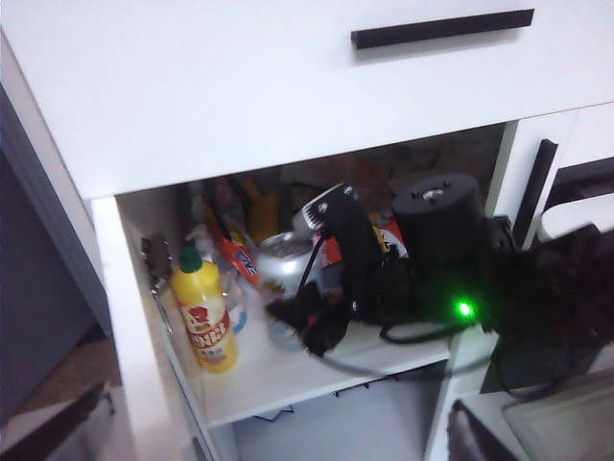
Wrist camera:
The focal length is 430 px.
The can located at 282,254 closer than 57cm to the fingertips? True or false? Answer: True
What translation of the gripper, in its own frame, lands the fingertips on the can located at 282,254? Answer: Left by 2.4cm, then down by 13.7cm, then forward by 28.1cm
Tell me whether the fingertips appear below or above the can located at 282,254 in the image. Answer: Below
